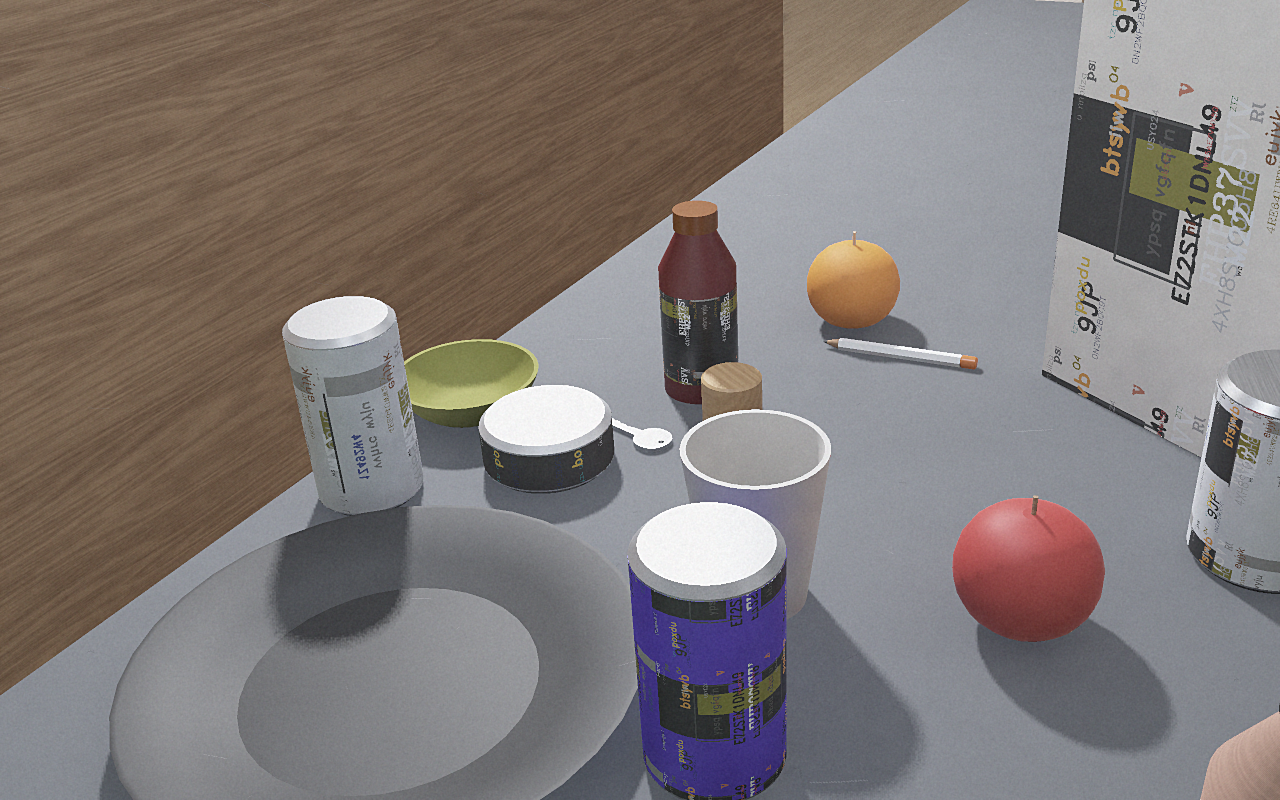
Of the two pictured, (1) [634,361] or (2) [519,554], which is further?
(1) [634,361]

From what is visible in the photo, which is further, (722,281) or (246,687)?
(722,281)

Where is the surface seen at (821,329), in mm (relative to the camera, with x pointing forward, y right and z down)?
(950, 139, -54)

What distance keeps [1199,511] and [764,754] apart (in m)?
0.291

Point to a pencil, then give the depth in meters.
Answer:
(904, 353), 0.895 meters

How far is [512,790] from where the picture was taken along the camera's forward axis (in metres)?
0.542

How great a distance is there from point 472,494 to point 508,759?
23.9cm

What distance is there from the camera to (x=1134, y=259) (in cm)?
76.6

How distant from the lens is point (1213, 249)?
71.4 centimetres

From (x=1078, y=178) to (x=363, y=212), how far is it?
75.0cm

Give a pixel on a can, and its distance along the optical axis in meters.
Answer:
(547, 439), 0.764 meters

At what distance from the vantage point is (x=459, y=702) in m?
0.611

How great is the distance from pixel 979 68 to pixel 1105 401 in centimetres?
84.8

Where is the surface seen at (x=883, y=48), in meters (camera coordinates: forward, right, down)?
(4.149, 0.812, -1.172)

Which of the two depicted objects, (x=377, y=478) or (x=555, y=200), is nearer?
(x=377, y=478)

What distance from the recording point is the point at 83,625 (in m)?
1.077

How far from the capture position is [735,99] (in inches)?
78.11

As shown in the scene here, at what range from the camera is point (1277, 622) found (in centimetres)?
63.2

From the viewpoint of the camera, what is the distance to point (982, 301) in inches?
38.42
